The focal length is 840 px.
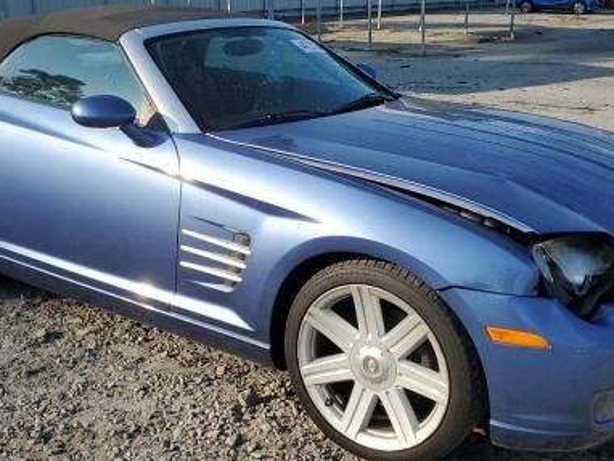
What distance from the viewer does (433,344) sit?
273cm

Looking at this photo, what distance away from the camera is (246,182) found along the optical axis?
303cm

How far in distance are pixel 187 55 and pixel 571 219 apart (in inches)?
71.0

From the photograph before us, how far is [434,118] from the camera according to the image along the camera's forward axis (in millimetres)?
3801

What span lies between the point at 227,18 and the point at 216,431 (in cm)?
204

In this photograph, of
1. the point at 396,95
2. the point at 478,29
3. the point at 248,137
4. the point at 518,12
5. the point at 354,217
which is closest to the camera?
the point at 354,217

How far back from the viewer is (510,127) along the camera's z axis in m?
3.73

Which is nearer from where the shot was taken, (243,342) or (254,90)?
(243,342)

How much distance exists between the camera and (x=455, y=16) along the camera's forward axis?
38.9m

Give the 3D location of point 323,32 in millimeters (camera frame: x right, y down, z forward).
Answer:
(544, -6416, 27287)

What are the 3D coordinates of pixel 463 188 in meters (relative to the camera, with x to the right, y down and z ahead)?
(0.52, -0.14, 2.81)

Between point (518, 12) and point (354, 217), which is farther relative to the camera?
point (518, 12)

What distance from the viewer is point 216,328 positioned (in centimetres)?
317

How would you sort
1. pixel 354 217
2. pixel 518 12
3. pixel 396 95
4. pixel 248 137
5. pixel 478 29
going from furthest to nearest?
pixel 518 12 > pixel 478 29 > pixel 396 95 > pixel 248 137 > pixel 354 217

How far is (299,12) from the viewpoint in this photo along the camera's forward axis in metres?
35.8

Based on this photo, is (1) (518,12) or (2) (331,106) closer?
(2) (331,106)

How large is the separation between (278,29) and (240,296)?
1767 millimetres

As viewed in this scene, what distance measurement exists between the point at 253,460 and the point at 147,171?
1.16 metres

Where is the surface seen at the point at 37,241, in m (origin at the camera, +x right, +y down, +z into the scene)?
(-1.17, 0.05, 3.65)

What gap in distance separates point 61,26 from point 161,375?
1695 mm

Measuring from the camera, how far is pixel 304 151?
311 cm

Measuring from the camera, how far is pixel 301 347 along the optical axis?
9.76 ft

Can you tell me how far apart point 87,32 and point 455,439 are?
2371 millimetres
